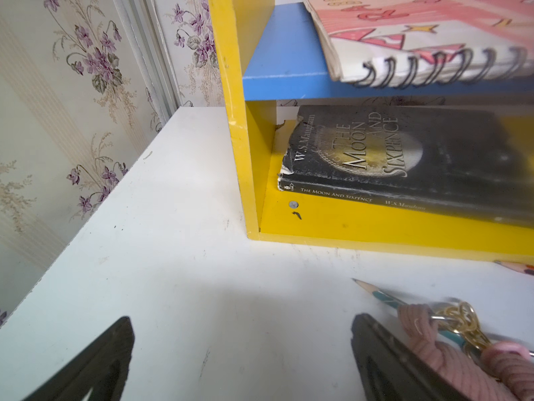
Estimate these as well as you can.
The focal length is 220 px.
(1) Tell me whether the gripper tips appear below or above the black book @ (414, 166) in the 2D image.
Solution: below
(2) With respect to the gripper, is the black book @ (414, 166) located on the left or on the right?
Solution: right
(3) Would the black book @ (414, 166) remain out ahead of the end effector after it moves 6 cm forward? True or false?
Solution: true
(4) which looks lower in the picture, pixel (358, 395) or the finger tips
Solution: pixel (358, 395)
